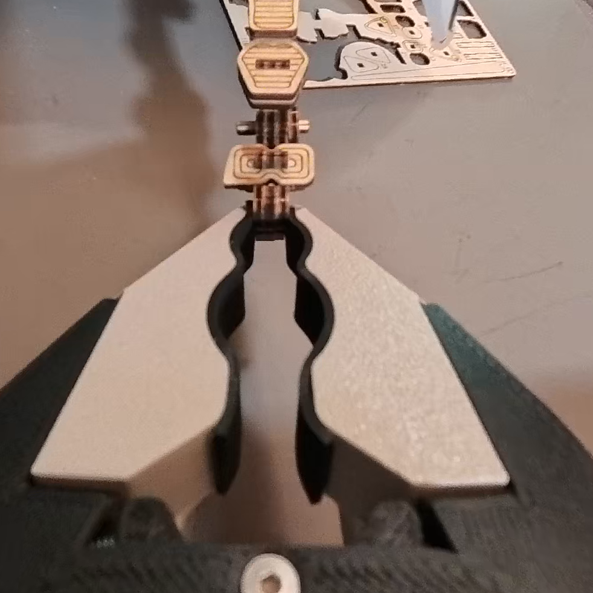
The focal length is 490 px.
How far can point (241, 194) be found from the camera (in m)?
0.199

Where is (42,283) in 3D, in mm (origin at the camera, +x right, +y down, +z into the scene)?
(-87, -5, 162)

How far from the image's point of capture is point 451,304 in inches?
8.20

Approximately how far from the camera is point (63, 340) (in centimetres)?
8.4

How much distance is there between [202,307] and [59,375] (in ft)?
0.089

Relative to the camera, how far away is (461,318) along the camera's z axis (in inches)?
8.12

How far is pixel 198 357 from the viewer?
0.083 metres

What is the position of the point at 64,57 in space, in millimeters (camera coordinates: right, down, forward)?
(-103, -107, 201)

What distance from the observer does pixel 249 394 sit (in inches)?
6.63

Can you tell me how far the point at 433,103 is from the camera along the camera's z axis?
0.258 m

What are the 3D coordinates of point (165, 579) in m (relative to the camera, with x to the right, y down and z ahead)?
(-0.014, 0.029, 0.053)

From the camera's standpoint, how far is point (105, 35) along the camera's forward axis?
0.695ft

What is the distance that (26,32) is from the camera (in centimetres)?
20.0
